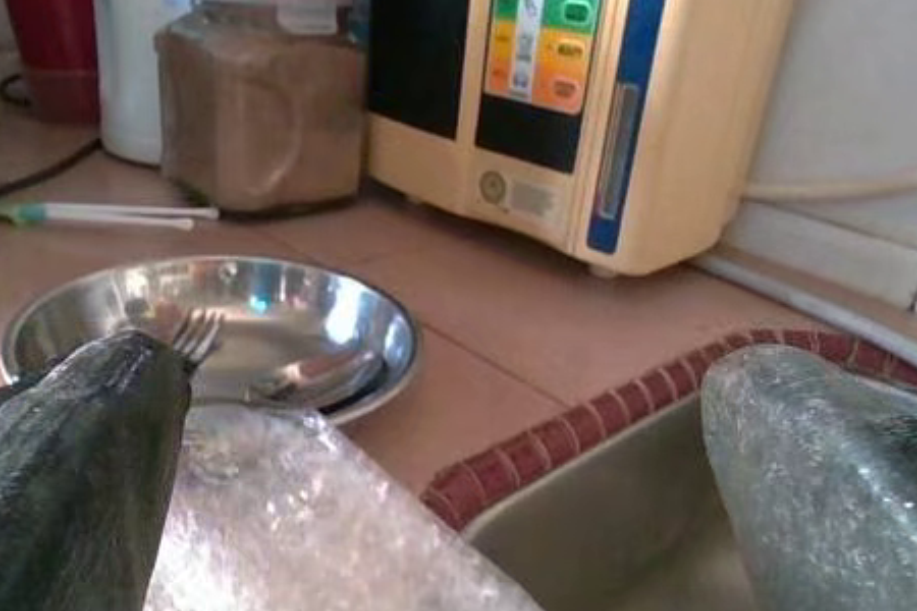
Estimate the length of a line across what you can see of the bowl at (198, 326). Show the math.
True size ≈ 15.9 cm
Opposite edges: (30, 304), (417, 355)
Size in pixels = √((417 - 30)² + (355 - 304)²) = 390 px
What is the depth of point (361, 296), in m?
0.378
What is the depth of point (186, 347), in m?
0.372
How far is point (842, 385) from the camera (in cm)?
8.2
